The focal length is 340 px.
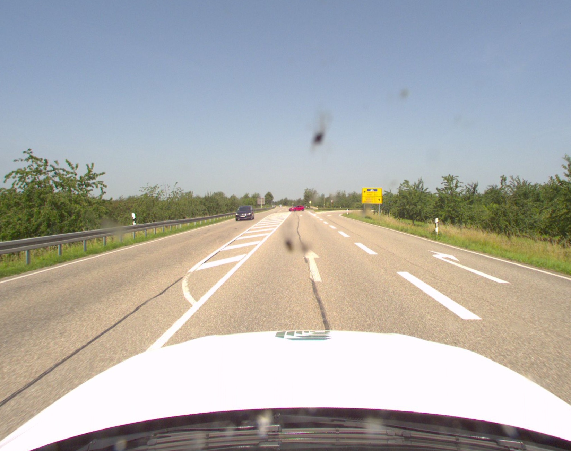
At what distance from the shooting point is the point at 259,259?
33.3 feet

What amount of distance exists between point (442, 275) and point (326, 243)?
279 inches

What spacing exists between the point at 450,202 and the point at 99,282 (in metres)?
37.2

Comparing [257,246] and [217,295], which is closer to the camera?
[217,295]

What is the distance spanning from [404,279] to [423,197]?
41.3m

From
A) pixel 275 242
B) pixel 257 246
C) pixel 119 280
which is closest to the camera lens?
pixel 119 280

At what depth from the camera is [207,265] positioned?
928 cm

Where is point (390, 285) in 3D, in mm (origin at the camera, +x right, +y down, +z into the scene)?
(2079, 1152, 6642)

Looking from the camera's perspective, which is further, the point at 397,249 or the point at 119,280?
the point at 397,249

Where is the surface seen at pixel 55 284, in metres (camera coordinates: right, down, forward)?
(-4.89, 1.23, 7.47)

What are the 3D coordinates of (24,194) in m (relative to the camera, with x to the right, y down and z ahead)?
(-16.58, -1.98, 21.96)

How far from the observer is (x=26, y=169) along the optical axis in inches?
840

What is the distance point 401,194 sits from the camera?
47324 millimetres

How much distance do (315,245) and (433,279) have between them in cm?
665

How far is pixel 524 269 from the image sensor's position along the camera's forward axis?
27.4ft

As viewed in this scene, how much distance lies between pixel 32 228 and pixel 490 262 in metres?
23.8

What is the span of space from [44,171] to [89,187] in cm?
277

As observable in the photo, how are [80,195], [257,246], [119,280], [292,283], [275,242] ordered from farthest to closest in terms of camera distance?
[80,195] > [275,242] > [257,246] > [119,280] > [292,283]

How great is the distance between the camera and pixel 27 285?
24.7 ft

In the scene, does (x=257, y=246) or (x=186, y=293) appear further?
(x=257, y=246)

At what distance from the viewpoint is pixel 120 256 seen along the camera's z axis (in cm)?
1162

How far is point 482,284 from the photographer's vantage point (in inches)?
262

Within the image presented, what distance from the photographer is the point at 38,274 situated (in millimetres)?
8763
